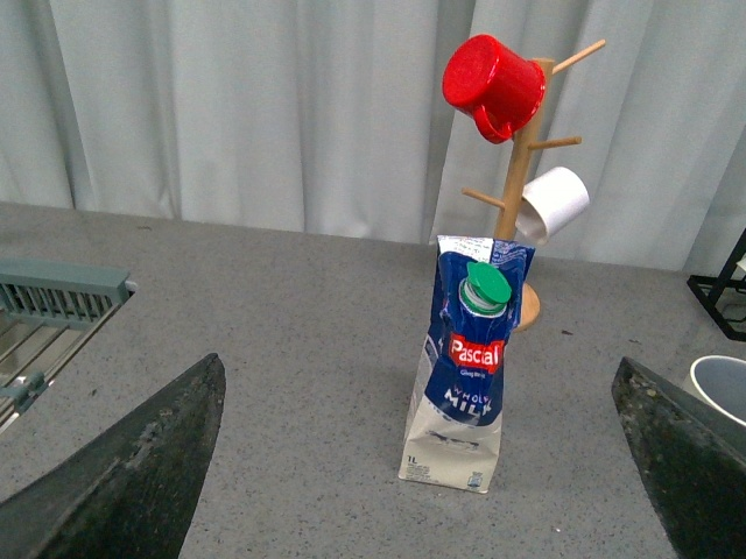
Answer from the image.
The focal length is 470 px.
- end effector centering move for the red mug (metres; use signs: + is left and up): -0.097, 0.017
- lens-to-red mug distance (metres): 0.399
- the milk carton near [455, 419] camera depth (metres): 0.308
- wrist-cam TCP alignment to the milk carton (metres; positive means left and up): -0.045, -0.163
